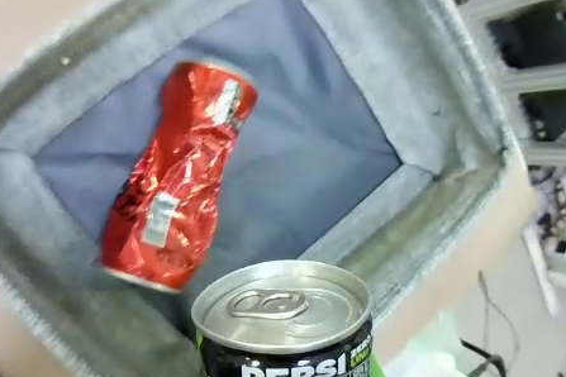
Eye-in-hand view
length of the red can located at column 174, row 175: 4.7 inches
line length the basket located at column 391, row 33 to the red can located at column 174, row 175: 7.4 inches
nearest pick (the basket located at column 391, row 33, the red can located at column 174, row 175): the red can
